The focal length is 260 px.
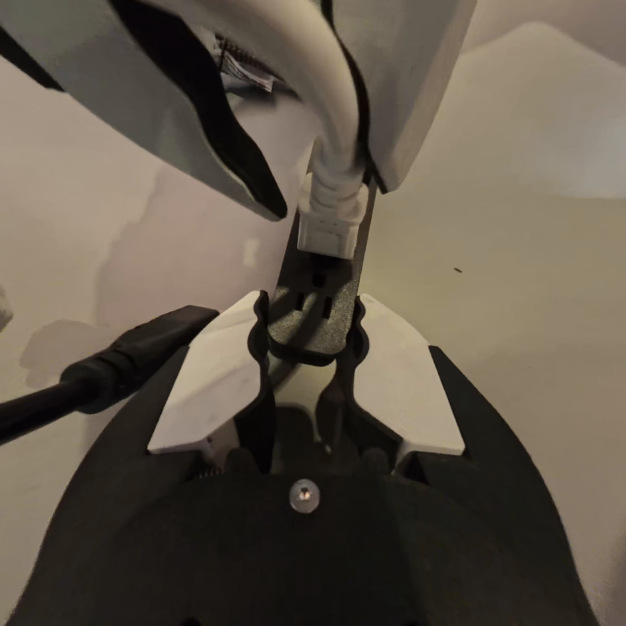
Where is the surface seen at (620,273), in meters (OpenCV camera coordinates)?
(0.176, -0.023, 0.150)

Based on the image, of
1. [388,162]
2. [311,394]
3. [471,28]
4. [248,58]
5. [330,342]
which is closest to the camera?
[388,162]

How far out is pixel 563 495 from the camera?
0.408ft

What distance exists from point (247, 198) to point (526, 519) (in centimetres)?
9.6

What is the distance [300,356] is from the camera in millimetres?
130

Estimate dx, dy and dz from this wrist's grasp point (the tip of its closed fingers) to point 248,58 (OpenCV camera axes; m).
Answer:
(-0.041, -0.154, 0.024)

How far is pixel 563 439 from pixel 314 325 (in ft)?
0.449

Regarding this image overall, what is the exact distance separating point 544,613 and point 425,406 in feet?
0.125

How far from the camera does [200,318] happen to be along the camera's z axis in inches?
4.65

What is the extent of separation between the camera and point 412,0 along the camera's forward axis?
0.039 m

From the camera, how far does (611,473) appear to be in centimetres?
12.6

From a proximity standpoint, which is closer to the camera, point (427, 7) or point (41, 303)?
point (427, 7)

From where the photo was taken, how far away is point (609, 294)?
148 mm

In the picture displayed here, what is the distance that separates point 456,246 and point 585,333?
81mm

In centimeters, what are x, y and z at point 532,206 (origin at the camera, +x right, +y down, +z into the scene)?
(13.5, -6.6, 16.1)

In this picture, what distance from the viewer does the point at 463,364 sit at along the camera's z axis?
13.9cm

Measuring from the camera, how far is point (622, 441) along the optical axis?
130mm

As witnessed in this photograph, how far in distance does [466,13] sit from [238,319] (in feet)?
0.321

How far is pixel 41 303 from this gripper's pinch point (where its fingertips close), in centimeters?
15.3

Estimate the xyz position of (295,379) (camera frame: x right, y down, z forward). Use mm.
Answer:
(-9, 35, 138)

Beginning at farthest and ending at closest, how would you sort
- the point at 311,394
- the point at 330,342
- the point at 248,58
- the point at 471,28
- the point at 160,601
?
1. the point at 471,28
2. the point at 248,58
3. the point at 311,394
4. the point at 330,342
5. the point at 160,601

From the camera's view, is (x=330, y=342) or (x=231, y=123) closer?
(x=231, y=123)

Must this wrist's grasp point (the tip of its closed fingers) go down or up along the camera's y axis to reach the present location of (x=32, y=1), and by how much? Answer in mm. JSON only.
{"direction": "up", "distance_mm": 40}

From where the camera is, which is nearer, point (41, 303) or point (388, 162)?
point (388, 162)

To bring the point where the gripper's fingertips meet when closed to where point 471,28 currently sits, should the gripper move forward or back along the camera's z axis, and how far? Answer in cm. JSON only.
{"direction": "forward", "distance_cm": 5.2}

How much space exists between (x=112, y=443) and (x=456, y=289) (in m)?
0.162

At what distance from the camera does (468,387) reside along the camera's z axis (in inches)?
3.01
